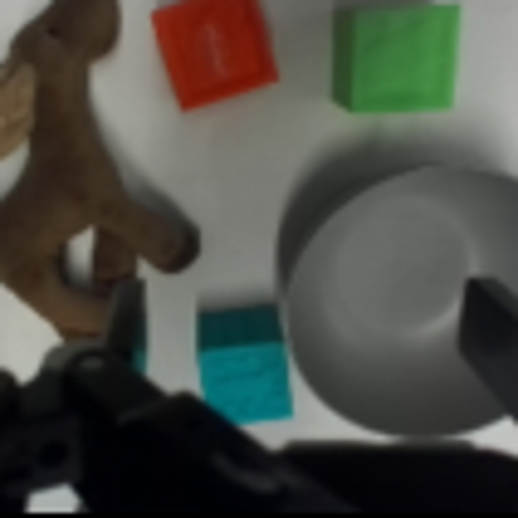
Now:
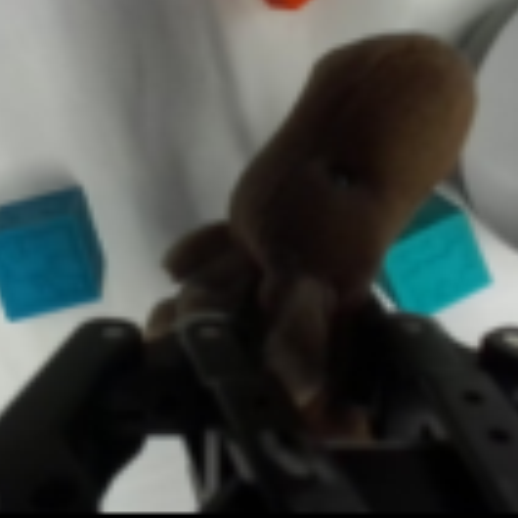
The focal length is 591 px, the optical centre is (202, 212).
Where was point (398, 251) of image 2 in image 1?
[215, 356]
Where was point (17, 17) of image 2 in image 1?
out of view
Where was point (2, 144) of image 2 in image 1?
out of view
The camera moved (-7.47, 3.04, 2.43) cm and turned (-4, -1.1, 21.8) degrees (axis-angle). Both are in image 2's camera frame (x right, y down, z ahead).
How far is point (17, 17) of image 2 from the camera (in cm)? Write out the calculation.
Match in image 1: out of view, so can't triangulate
Depth ≈ 33.2 cm
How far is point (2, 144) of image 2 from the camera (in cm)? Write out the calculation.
Match in image 1: out of view, so can't triangulate
Depth ≈ 35.6 cm
